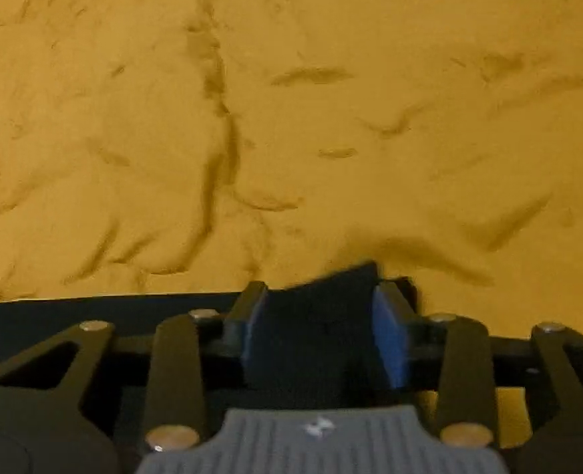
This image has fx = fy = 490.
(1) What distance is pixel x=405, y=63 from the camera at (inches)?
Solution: The camera is 12.7 inches from pixel x=405, y=63.
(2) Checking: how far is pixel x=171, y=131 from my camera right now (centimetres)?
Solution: Roughly 39.3 centimetres.
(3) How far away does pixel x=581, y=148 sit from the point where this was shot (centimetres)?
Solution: Close to 21.8 centimetres.
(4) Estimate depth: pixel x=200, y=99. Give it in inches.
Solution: I'd say 16.0 inches.
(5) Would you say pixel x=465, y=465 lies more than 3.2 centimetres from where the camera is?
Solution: yes
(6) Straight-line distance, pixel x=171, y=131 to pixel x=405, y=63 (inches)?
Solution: Roughly 7.6 inches in a straight line.
